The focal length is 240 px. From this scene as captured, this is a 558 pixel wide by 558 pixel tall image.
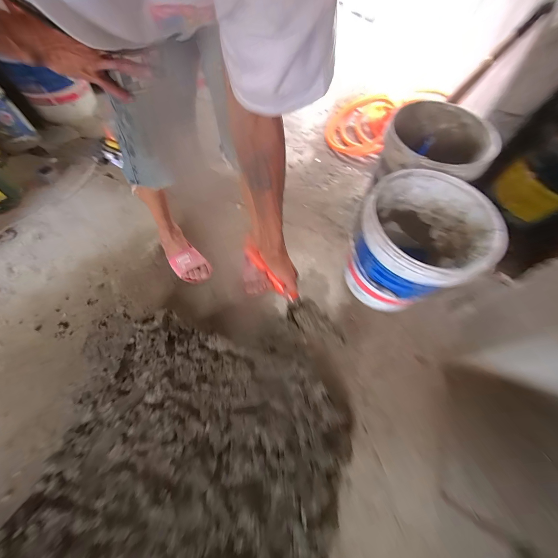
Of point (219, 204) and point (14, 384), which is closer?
point (14, 384)

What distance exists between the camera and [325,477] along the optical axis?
55.9cm

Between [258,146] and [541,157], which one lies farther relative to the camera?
[541,157]

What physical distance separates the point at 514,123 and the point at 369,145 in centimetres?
54.3

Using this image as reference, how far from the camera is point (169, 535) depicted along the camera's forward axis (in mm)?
506

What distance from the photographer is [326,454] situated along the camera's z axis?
22.92 inches

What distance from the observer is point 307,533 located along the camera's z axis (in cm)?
51.4

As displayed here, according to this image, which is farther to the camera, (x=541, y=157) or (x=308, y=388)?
(x=541, y=157)

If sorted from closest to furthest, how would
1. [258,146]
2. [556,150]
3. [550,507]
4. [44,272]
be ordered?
[258,146]
[550,507]
[556,150]
[44,272]

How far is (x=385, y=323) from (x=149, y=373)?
2.326ft

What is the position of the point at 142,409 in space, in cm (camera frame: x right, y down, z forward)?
(-33.8, 32.3, 60.6)

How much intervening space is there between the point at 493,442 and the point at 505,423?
0.062 metres

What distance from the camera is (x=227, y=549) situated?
502 mm

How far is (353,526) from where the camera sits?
56.8cm

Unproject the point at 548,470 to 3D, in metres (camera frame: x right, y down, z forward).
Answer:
(0.679, 0.481, 0.615)

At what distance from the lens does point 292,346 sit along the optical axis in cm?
72.9

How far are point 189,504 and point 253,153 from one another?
2.350 ft

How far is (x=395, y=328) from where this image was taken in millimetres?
784

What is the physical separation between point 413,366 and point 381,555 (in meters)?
0.442

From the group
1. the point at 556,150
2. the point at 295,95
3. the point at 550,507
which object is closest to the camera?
the point at 295,95

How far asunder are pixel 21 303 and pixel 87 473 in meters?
0.590

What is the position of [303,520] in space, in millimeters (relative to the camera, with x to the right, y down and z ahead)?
(53, 515, 522)

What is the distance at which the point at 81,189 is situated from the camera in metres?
1.003
